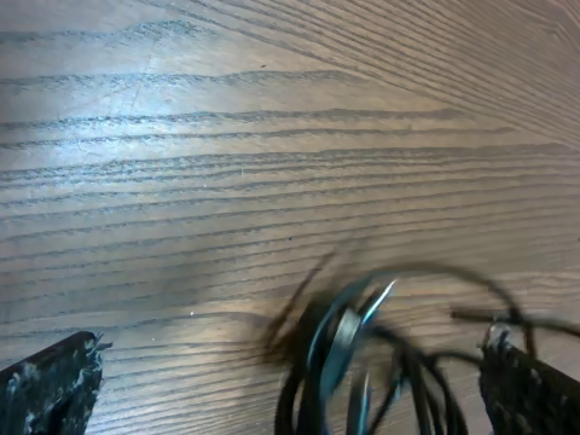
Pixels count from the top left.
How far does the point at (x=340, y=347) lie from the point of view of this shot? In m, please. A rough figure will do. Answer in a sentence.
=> Along the camera's viewing axis, the point at (x=340, y=347) is 0.23 metres out.
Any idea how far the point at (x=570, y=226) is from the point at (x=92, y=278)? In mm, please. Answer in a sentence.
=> Measured point to point, the point at (x=570, y=226) and the point at (x=92, y=278) are 438 millimetres apart.
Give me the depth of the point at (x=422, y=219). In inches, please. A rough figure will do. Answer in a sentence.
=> The point at (x=422, y=219) is at a depth of 10 inches.
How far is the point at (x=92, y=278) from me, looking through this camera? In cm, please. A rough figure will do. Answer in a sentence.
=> The point at (x=92, y=278) sits 15 centimetres from the camera.
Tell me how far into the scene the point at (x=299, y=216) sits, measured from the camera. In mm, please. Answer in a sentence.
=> The point at (x=299, y=216) sits 203 millimetres from the camera.
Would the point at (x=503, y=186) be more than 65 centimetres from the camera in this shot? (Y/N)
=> N
